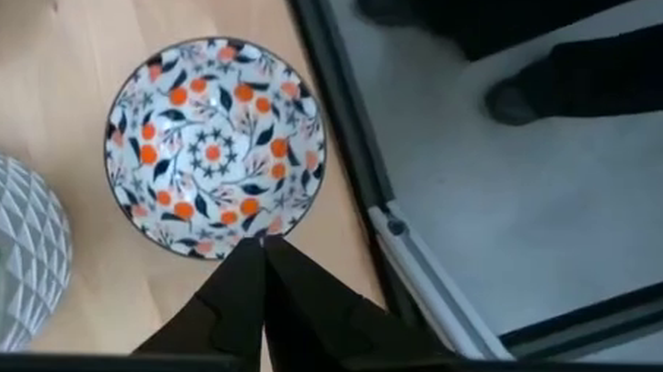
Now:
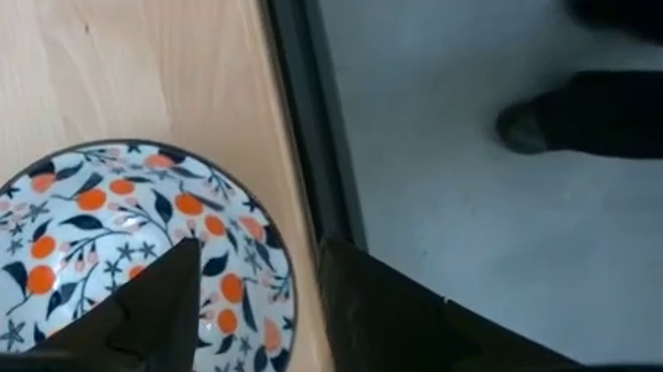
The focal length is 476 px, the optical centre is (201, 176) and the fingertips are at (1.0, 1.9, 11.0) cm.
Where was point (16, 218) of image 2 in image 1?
[136, 101]
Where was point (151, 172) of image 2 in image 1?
[219, 66]
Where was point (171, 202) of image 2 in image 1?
[231, 95]
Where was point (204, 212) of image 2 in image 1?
[254, 96]
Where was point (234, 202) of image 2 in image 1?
[277, 74]
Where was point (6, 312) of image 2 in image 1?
[131, 169]
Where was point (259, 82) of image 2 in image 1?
[278, 9]
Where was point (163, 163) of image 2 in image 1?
[229, 54]
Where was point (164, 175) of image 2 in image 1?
[228, 67]
